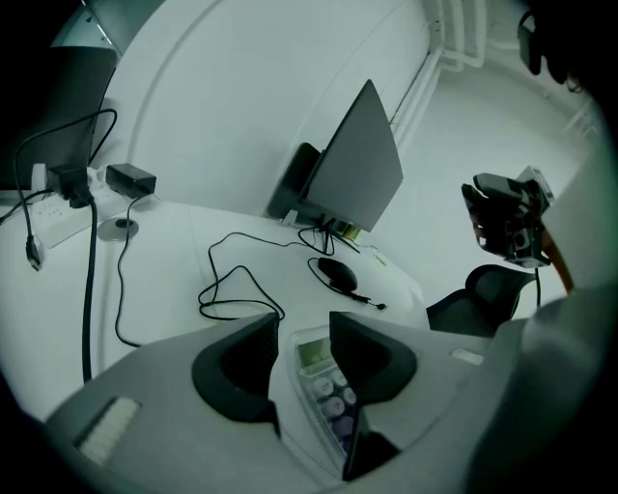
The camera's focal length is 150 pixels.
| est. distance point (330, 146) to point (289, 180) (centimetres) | 15 |
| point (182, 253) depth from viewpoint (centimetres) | 17 |
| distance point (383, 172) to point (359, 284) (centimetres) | 45 |
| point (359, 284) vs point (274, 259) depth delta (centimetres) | 11 |
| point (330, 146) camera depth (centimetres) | 29 |
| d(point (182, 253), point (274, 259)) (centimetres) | 16 |
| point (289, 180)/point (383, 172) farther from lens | point (383, 172) |
